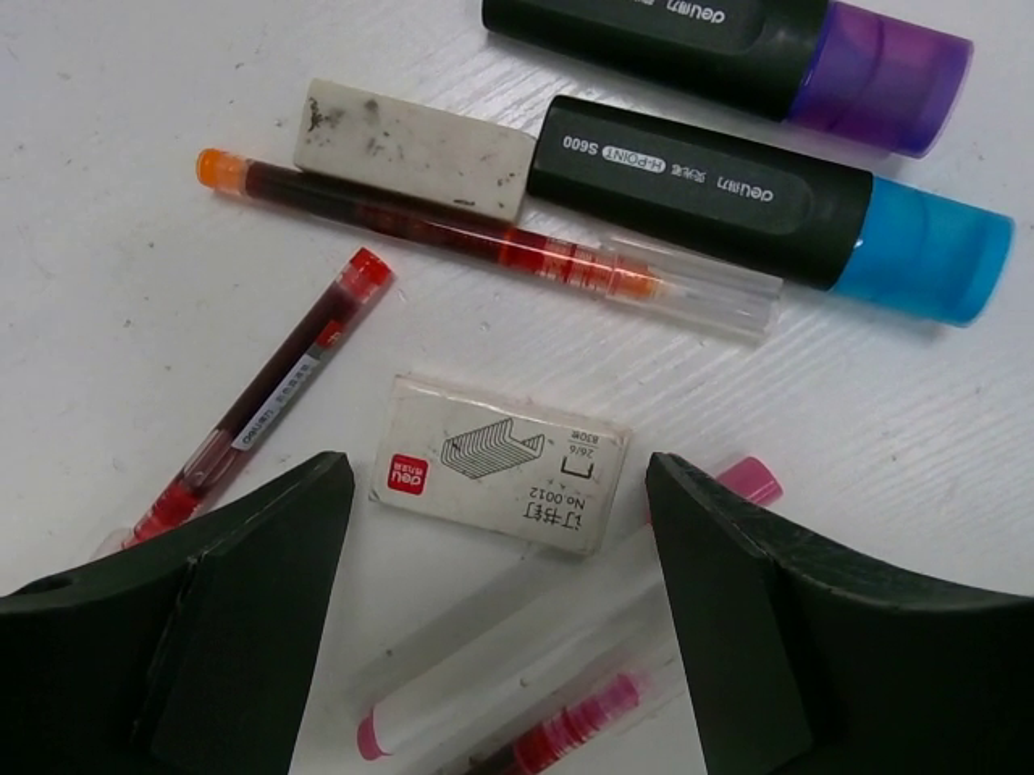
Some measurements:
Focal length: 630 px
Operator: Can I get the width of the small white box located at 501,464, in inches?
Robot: 1.2 in
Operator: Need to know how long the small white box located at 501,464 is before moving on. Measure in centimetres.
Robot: 5.7 cm
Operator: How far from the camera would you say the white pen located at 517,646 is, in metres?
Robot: 0.159 m
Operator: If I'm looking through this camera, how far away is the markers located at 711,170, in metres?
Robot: 0.138 m
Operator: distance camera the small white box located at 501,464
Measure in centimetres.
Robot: 15.6 cm
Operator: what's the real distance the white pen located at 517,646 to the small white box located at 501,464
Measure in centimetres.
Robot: 4.7 cm
